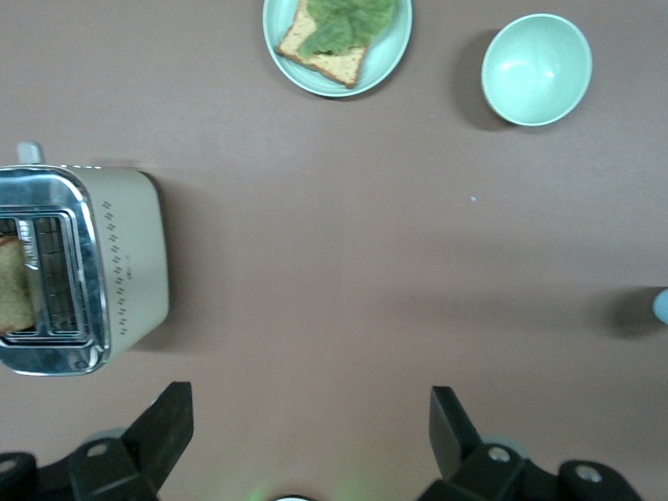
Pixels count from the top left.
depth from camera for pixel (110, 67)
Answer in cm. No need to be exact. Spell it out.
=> Fifty-eight centimetres
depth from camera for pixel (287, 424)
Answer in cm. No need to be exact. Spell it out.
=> Sixty-eight centimetres
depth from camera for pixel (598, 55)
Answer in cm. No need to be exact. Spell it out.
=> Fifty-five centimetres
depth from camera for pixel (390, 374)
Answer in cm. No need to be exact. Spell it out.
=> Sixty-five centimetres
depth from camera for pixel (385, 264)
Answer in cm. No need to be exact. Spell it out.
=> Sixty-two centimetres
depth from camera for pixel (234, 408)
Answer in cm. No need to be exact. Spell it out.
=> Sixty-eight centimetres
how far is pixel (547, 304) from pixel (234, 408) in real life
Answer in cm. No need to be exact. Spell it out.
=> Fifty-three centimetres
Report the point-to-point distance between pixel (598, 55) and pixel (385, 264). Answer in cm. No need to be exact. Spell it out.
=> Forty-one centimetres
